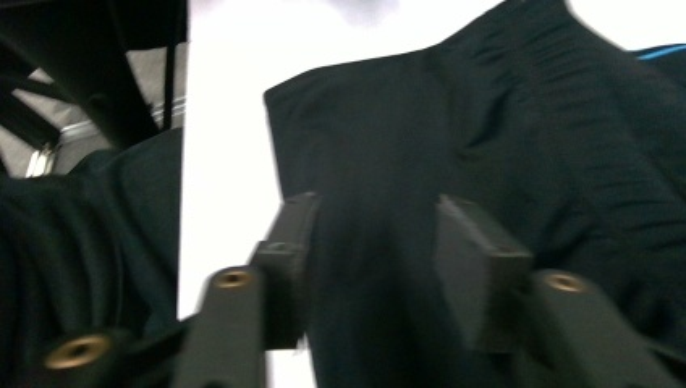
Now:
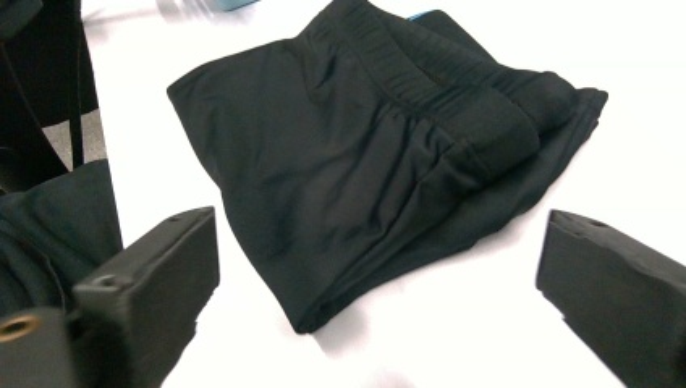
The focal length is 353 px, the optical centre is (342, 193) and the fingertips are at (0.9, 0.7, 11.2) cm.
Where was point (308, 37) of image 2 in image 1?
[464, 56]
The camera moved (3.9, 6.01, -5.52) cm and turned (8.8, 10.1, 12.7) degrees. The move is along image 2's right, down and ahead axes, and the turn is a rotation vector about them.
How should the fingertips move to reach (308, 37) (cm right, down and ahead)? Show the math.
Match in image 1: (464, 56)
Lens distortion: small
With the camera's turn undone = (464, 56) rotated by (-8.8, -10.1, -12.7) degrees = (370, 104)
Disparity in y = 104 - 37 = 67 px
Pixels from centre = 104 - 193 = -89 px
Depth = (focal length × move down - pixels from centre × move ahead) / disparity = (353 × 6.01 - (-89) × (-5.52)) / 67 = (2121.53 - 491.28) / 67 = 1630.25 / 67 = 24.3 cm
Right of the camera = (x - centre x) × depth / focal length = (308 - 342) × 24.3 / 353 = -2.3 cm
Down from the camera = (y - centre y) × depth / focal length = (37 - 193) × 24.3 / 353 = -10.7 cm
Offset = (right, down, depth) - fingertips = (-2.3, -10.7, 24.3) - (0.9, 0.7, 11.2) = (-3.2, -11.4, 13.1) cm
Between the fingers? no
